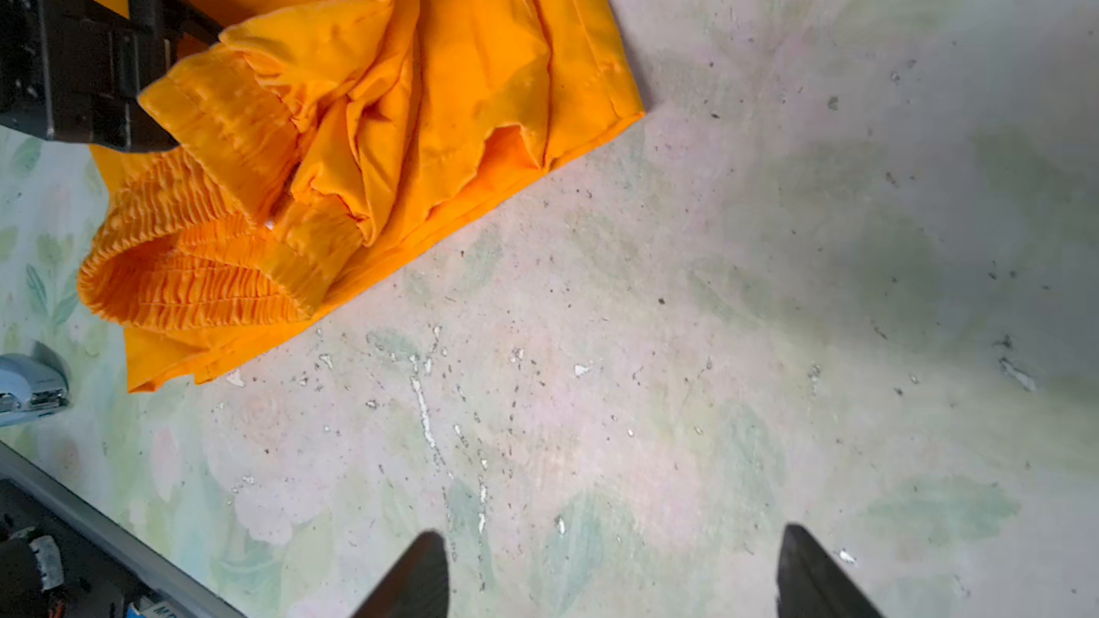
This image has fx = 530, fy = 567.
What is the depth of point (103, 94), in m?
0.21
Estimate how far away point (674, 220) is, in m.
0.20
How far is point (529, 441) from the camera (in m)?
0.23
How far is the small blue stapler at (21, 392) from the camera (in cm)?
38.6
